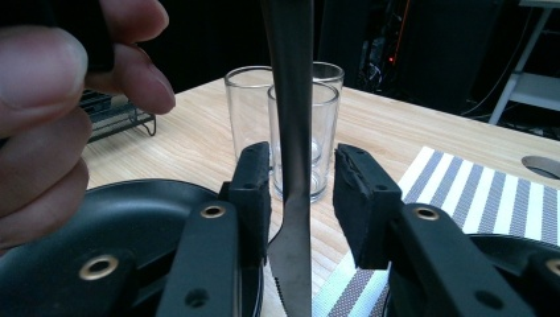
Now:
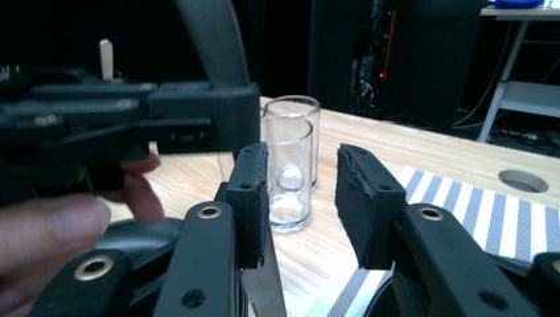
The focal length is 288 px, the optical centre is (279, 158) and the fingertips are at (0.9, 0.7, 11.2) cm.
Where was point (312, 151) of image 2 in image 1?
[334, 120]
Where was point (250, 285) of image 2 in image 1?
[276, 259]
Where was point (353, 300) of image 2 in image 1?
[370, 277]
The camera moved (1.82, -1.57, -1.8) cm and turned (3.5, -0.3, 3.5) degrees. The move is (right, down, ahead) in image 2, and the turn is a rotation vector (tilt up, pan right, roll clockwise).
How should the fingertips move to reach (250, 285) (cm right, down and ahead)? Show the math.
Match in image 1: (276, 259)
Lens distortion: small
Corrected for the turn = (276, 259) rotated by (-3.5, 0.3, -3.5) degrees = (284, 279)
Shift in x = 284 − 250 = 34 px
Pixels from centre = 284 − 279 = 5 px
Depth = (focal length × move right − pixels from centre × move ahead) ÷ shift = (288 × 1.82 − 5 × (-1.8)) ÷ 34 = (524.16 − (-9)) ÷ 34 = 533.16 ÷ 34 = 15.7 cm
Right of the camera = (x − centre x) × depth ÷ focal length = (250 − 279) × 15.7 ÷ 288 = -1.6 cm
Down from the camera = (y − centre y) × depth ÷ focal length = (285 − 158) × 15.7 ÷ 288 = 6.9 cm
Offset = (right, down, depth) − fingertips = (-1.6, 6.9, 15.7) − (0.9, 0.7, 11.2) = (-2.5, 6.2, 4.5) cm
Is that point where the fingertips would close? no
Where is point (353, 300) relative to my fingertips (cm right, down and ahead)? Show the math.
Match in image 1: (370, 277)
Lens distortion: small
Corrected for the turn = (370, 277) rotated by (-3.5, 0.3, -3.5) degrees = (382, 292)
Shift in x = 382 − 353 = 29 px
Pixels from centre = 382 − 279 = 103 px
Depth = (focal length × move right − pixels from centre × move ahead) ÷ shift = (288 × 1.82 − 103 × (-1.8)) ÷ 29 = (524.16 − (-185.4)) ÷ 29 = 709.56 ÷ 29 = 24.5 cm
Right of the camera = (x − centre x) × depth ÷ focal length = (353 − 279) × 24.5 ÷ 288 = 6.3 cm
Down from the camera = (y − centre y) × depth ÷ focal length = (300 − 158) × 24.5 ÷ 288 = 12.1 cm
Offset = (right, down, depth) − fingertips = (6.3, 12.1, 24.5) − (0.9, 0.7, 11.2) = (5.4, 11.4, 13.3) cm
Is that point where the fingertips would close? no
